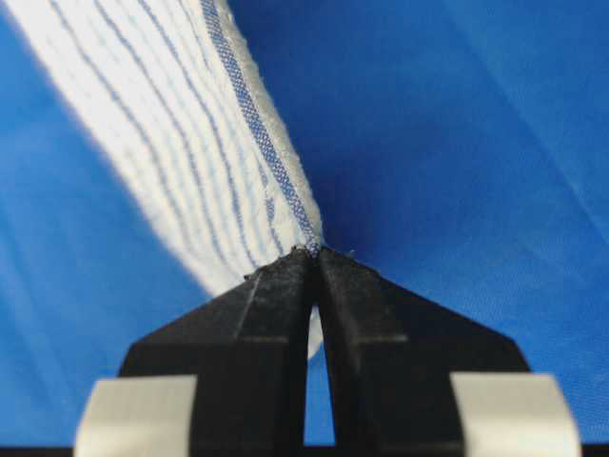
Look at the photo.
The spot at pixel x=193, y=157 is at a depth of 283 mm.
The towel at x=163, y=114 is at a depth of 286 mm.
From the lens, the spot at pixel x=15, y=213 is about 312 mm away.
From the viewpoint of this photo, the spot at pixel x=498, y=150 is 293 mm away.
